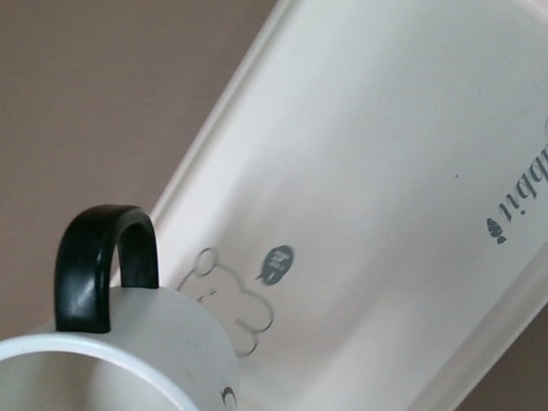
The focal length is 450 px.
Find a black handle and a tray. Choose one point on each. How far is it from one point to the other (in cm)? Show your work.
Black handle: at (104, 264), depth: about 12.7 cm
Tray: at (436, 218), depth: about 26.3 cm
Difference across the image: about 15.2 cm
Depth difference = 26.3 - 12.7 = 13.6 cm
Straight-line distance = sqrt(difference across the image^2 + depth difference^2) = sqrt(15.2^2 + 13.6^2) = 20.4 cm
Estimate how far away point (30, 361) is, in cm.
16.8
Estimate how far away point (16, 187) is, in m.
0.28
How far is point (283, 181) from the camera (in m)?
0.27
